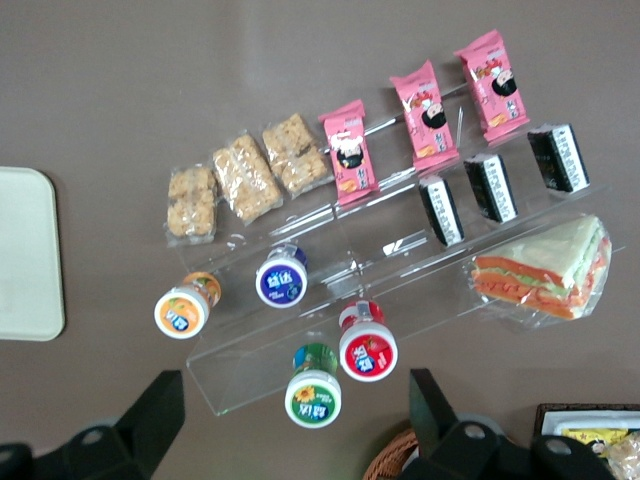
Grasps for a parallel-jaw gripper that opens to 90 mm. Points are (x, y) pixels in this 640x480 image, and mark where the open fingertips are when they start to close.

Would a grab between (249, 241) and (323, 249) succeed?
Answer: No

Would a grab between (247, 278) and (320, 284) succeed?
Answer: Yes

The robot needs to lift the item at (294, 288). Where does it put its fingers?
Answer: [[252, 264], [315, 286]]

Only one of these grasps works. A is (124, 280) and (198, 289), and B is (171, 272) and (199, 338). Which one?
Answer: B

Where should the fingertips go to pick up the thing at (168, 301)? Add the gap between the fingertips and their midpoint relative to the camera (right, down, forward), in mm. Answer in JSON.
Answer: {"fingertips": [[164, 283], [213, 327]], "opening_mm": 76, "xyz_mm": [-157, 76, 448]}

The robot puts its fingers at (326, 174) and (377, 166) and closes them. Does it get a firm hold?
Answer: Yes

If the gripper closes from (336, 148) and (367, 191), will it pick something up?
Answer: No

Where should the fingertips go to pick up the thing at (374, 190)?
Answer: [[324, 164], [373, 152]]

